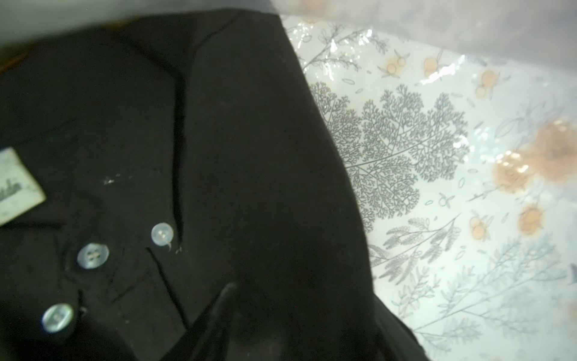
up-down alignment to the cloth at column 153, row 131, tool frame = up 6.1 centimeters
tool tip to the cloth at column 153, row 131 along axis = 4.9 centimeters
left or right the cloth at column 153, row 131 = left
